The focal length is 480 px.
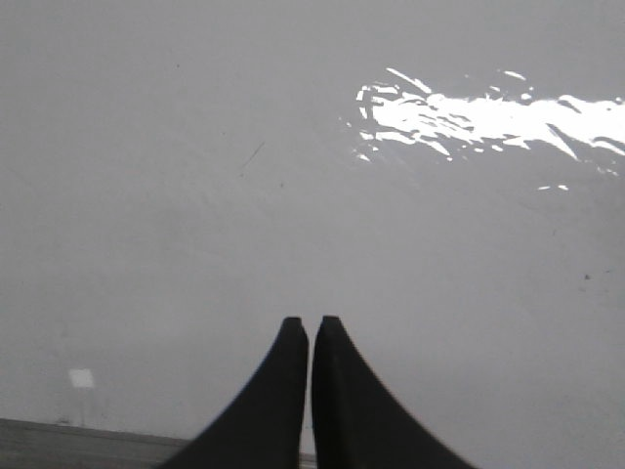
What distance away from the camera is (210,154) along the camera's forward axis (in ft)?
0.750

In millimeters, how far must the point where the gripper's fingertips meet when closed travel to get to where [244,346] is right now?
103

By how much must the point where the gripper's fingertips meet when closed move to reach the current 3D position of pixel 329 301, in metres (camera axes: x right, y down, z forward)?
(0.008, 0.006, 0.098)

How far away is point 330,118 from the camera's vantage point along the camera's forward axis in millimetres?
231

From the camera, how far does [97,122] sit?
23.2 cm

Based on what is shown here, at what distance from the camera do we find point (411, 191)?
0.732 ft

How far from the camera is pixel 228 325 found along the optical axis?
21.4 centimetres

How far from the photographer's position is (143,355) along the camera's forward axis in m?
0.212

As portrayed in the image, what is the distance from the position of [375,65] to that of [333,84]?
0.022 m

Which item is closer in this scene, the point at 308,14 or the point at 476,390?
the point at 476,390

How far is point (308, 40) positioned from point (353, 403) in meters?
0.198

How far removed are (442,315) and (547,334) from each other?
0.044 m

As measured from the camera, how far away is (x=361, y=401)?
0.256 ft

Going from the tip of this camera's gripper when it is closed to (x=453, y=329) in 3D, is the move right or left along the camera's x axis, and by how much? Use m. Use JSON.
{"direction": "right", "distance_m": 0.062}

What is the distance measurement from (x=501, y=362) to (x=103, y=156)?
0.203m

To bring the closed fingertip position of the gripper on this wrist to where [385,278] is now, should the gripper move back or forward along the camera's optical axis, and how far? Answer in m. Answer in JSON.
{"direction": "forward", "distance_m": 0.099}

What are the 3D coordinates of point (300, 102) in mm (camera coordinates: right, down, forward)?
(-6, -54, 232)

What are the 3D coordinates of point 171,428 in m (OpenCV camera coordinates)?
(-0.060, 0.090, 0.206)

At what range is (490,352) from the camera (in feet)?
0.682

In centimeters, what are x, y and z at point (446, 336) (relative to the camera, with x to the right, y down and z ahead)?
(5.8, 5.3, 21.0)

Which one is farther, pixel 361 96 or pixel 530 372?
pixel 361 96

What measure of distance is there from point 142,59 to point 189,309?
0.124m

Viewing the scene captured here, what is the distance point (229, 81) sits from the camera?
235 mm

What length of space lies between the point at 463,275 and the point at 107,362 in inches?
6.33

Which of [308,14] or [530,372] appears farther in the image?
[308,14]
